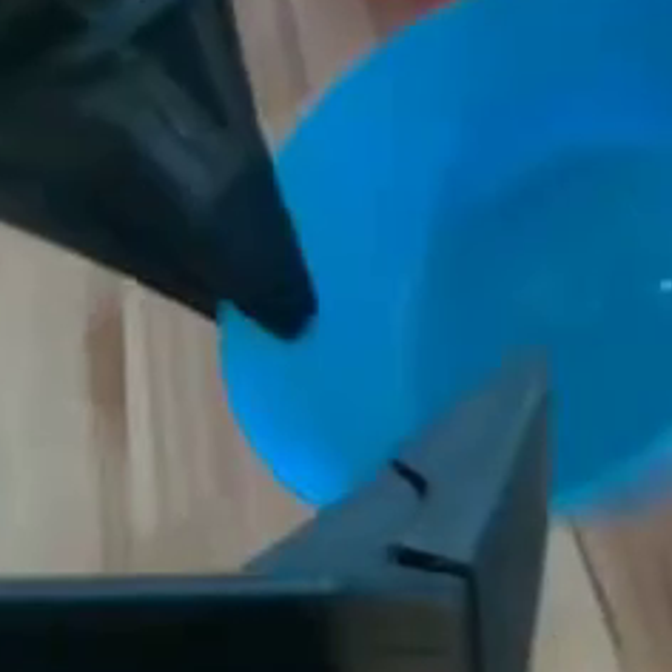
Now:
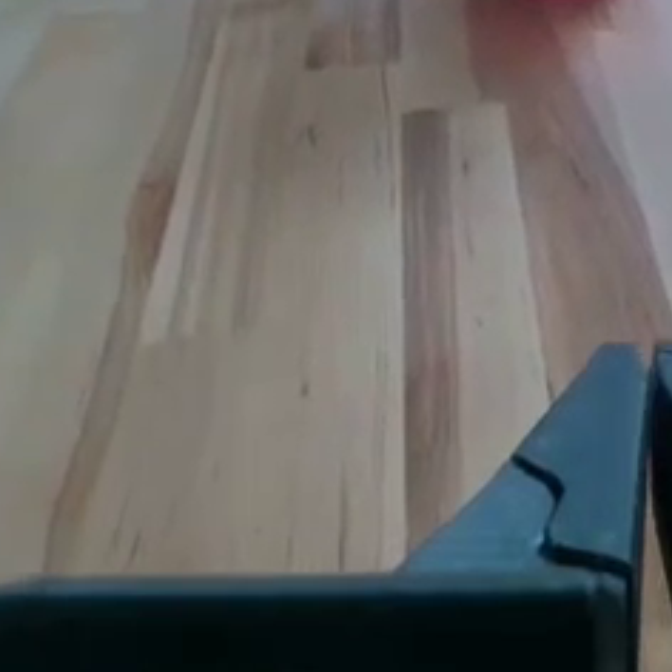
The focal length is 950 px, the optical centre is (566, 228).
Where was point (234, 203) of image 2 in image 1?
[186, 332]
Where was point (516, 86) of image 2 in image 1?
hidden
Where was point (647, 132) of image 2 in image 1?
hidden
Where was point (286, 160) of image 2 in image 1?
hidden
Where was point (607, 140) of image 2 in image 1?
hidden
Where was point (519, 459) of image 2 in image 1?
on the gripper
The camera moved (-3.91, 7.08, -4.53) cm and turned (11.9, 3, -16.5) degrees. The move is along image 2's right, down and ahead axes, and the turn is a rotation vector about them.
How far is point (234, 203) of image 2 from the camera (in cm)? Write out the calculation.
In image 1: (186, 332)
Lens distortion: small
With the camera's turn undone = (186, 332) rotated by (-11.9, -3, 16.5) degrees = (70, 412)
Shift in y = 412 - 203 = 209 px
Pixels from centre = 412 - 228 = 184 px
Depth = (focal length × move down - pixels from centre × move ahead) / shift = (950 × 7.08 - 184 × (-4.53)) / 209 = (6726 - (-833.52)) / 209 = 7559.52 / 209 = 36.2 cm
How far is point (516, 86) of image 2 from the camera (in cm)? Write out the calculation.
In image 1: hidden, so can't triangulate
Estimated depth ≈ 41.0 cm
